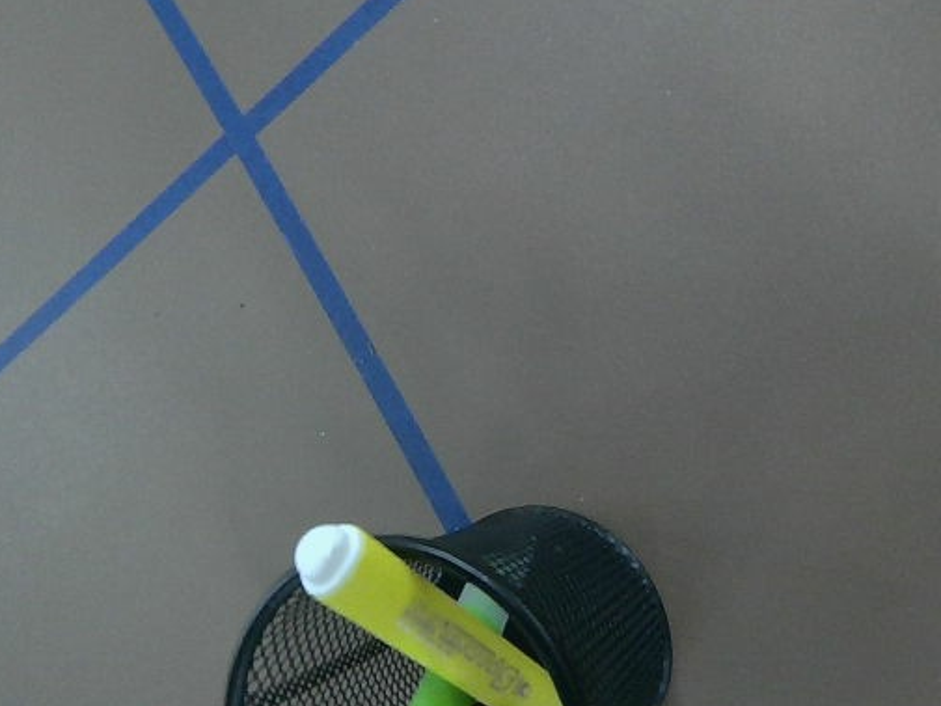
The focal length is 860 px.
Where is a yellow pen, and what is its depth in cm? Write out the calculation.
Location: (351, 572)
Endpoints: (423, 663), (461, 606)
Size in pixels = √((461 - 423)² + (663 - 606)²) = 69 px
True size ≈ 1.5 cm
Depth = focal length × true size / size in pixels = 860 × 1.5 / 69 = 18.7 cm
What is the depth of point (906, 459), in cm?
23.7
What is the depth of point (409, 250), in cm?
29.9
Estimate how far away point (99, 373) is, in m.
0.351
